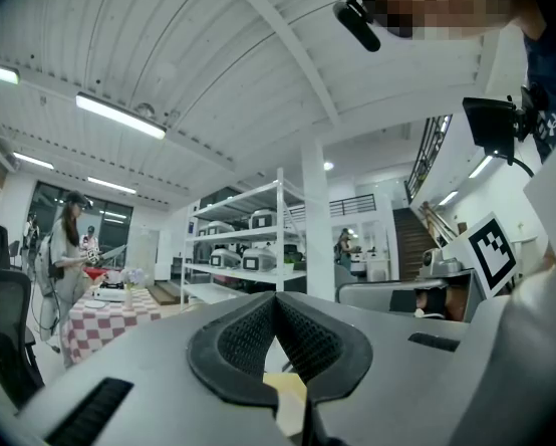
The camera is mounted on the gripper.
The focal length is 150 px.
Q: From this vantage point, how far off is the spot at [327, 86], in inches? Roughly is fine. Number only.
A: 51
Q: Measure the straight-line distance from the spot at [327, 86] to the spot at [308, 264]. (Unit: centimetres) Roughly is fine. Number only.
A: 196
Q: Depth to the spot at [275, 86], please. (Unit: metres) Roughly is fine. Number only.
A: 1.33
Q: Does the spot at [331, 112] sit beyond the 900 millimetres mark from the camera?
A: yes
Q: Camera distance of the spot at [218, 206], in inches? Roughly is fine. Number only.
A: 77
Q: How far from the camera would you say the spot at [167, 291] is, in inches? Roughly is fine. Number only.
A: 125
